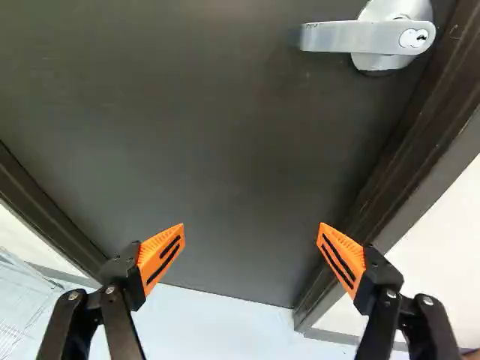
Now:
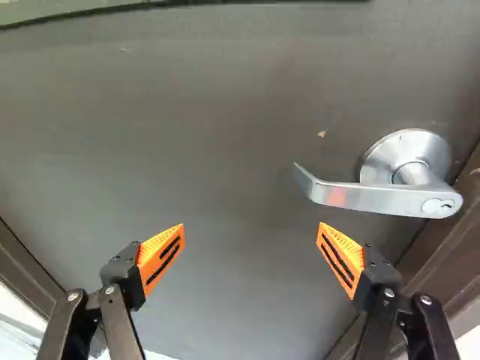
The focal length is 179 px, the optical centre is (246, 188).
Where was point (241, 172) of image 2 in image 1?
[237, 52]
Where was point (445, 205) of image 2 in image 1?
[420, 37]
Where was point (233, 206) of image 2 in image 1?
[230, 97]
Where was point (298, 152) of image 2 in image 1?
[292, 20]
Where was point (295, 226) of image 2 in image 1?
[288, 116]
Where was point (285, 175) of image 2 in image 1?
[279, 51]
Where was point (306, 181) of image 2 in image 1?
[298, 33]
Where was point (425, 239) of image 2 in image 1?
[407, 116]
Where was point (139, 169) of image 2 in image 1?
[138, 59]
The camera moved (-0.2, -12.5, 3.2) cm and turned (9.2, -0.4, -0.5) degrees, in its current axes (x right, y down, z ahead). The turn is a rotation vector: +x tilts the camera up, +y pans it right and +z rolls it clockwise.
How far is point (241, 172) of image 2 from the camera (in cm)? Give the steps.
Match in image 1: (237, 52)
Lens distortion: small
With the camera's turn undone = (237, 52) rotated by (-9.2, 0.4, 0.5) degrees = (240, 93)
Shift in y = 93 - 172 = -79 px
Pixels from centre = 93 - 188 = -95 px
Depth = (focal length * move down - pixels from centre * move ahead) / shift = (179 * (-12.5) - (-95) * 3.2) / (-79) = (-2237.5 - (-304)) / (-79) = -1933.5 / (-79) = 24.5 cm
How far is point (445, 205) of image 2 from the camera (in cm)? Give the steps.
Match in image 1: (420, 37)
Lens distortion: too large to triangulate
Estimated depth ~ 14.2 cm
